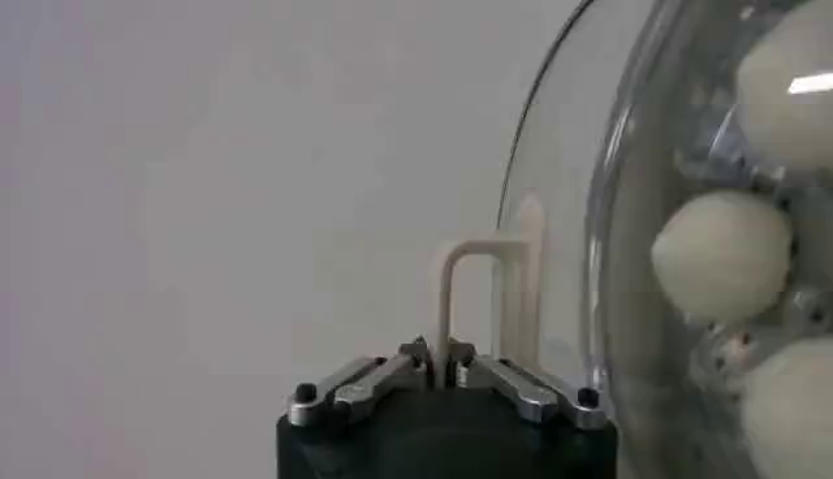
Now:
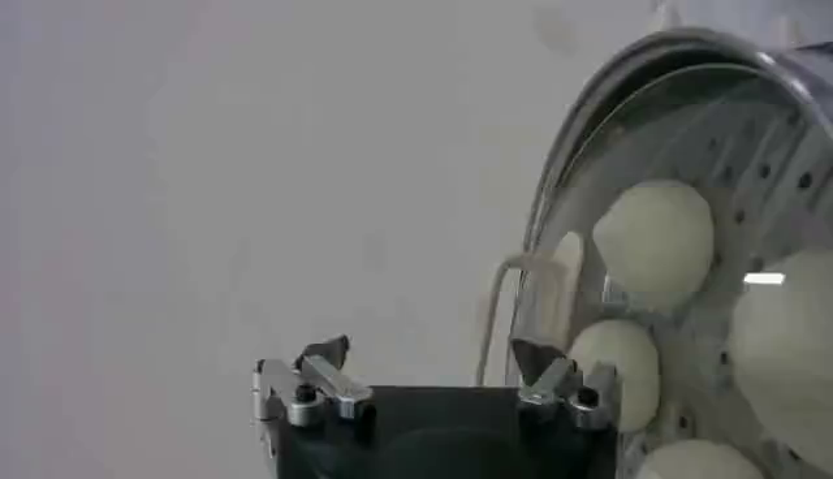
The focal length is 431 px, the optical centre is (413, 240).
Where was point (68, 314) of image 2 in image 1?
[101, 197]
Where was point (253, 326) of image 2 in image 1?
[290, 212]
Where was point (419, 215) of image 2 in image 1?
[473, 89]
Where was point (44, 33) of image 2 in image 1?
out of view
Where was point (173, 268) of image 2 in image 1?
[201, 149]
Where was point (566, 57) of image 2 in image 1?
out of view
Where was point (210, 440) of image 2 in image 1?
[255, 324]
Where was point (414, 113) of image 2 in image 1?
out of view
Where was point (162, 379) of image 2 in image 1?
[202, 264]
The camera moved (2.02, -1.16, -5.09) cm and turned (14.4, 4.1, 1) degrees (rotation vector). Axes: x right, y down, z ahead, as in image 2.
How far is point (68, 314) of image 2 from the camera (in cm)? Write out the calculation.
Match in image 1: (101, 197)
Lens distortion: small
Corrected for the turn = (101, 197) rotated by (-14.4, -4.1, -1) degrees = (49, 313)
Parallax in x = 49 - 68 = -19 px
Pixels from centre = 49 - 413 = -364 px
Depth = (focal length * move right - pixels from centre * move ahead) / parallax = (431 * 2.02 - (-364) * (-5.09)) / (-19) = (870.62 - 1852.76) / (-19) = -982.14 / (-19) = 51.7 cm
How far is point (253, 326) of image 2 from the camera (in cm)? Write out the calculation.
Match in image 1: (290, 212)
Lens distortion: small
Corrected for the turn = (290, 212) rotated by (-14.4, -4.1, -1) degrees = (254, 325)
Parallax in x = 254 - 253 = 1 px, too small to triangulate
Depth by eye ~ 53.0 cm
